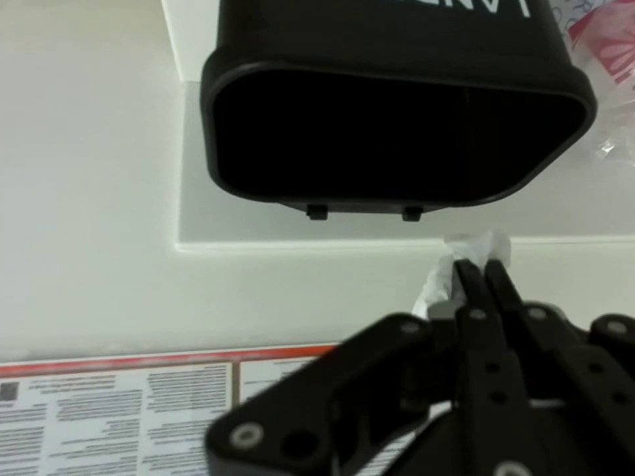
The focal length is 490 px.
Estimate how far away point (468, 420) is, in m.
0.082
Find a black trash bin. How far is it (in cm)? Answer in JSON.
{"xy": [385, 39], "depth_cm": 20.4}
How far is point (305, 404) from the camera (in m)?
0.093
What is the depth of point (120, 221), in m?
0.367
